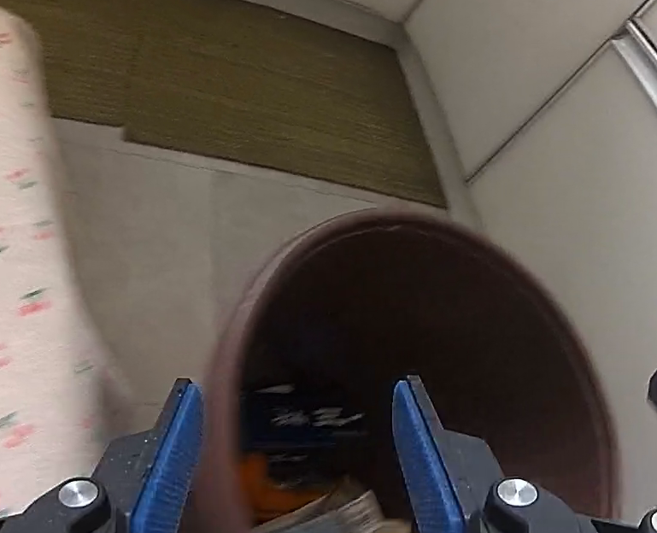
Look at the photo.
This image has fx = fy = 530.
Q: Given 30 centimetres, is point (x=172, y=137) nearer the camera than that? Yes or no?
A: No
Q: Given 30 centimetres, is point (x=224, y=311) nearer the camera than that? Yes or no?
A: No
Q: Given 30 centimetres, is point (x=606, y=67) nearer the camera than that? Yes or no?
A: No
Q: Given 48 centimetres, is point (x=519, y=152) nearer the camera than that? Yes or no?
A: No
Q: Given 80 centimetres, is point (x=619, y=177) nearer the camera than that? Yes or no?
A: Yes
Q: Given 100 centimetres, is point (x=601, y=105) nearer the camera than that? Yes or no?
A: Yes
